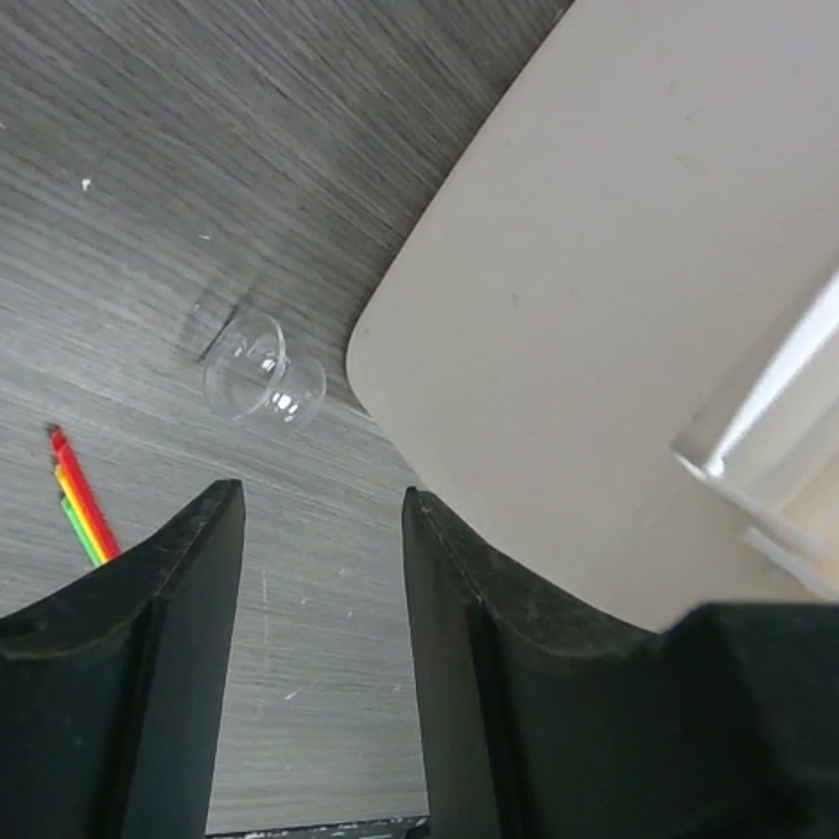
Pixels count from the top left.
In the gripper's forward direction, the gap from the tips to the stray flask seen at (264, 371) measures 8 cm.
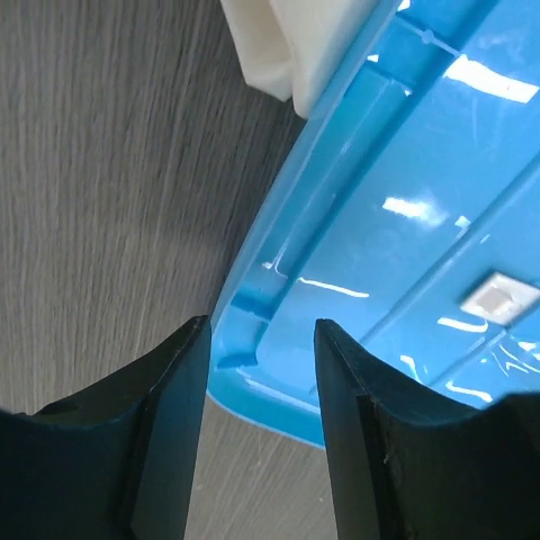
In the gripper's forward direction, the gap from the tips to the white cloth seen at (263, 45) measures 5 cm.
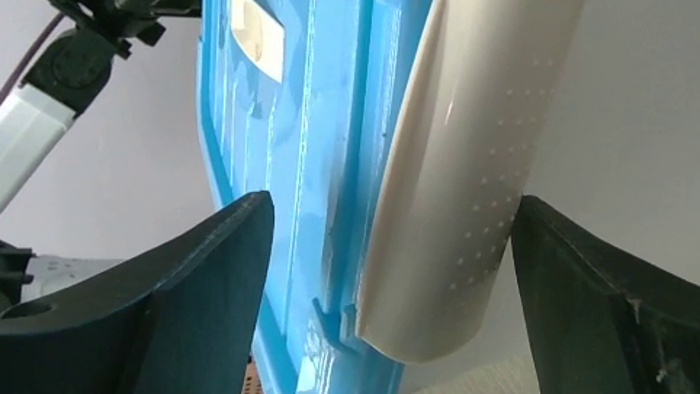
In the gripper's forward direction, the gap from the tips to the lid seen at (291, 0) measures 5 cm.
